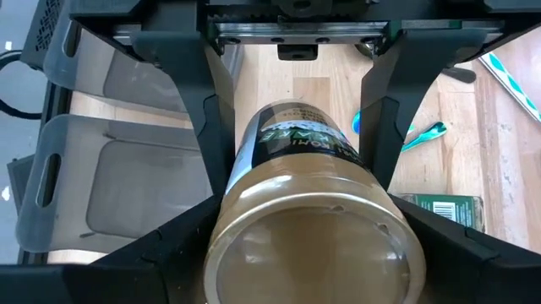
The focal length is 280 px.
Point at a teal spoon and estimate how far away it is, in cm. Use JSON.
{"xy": [436, 130], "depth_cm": 33.7}
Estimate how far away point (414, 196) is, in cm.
29.1
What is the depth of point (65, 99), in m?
0.354
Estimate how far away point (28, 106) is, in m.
1.181
